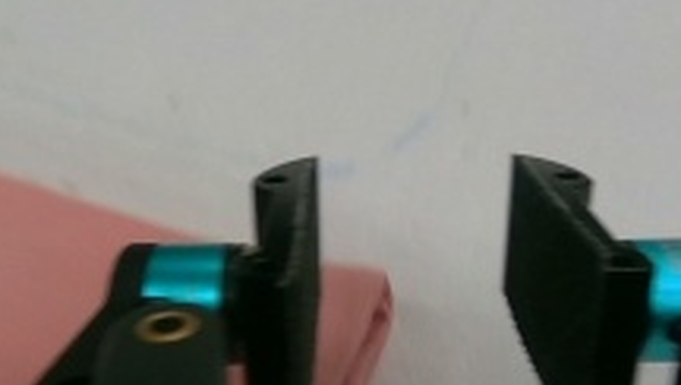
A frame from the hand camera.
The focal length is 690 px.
Q1. What's the range from the camera to the spot at <509, 64>, in inches?
A1. roughly 7.9 in

Q2. Depth reading at the spot at <250, 231>, in inches?
A2. roughly 6.9 in

Q3. What's the distance from my viewpoint to the spot at <625, 74>, in inches?
A3. roughly 7.6 in

